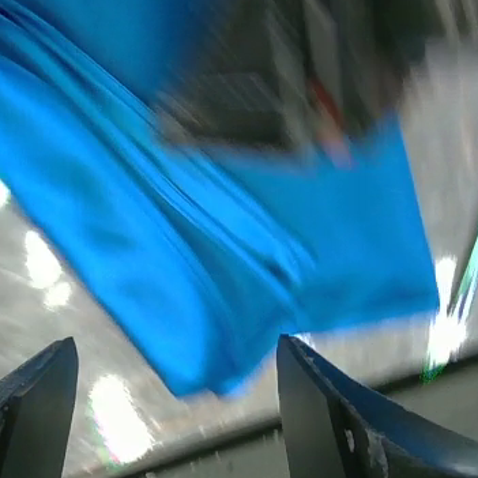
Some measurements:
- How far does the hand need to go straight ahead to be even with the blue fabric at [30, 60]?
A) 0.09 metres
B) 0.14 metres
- B
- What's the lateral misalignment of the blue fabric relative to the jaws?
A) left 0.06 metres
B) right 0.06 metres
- A
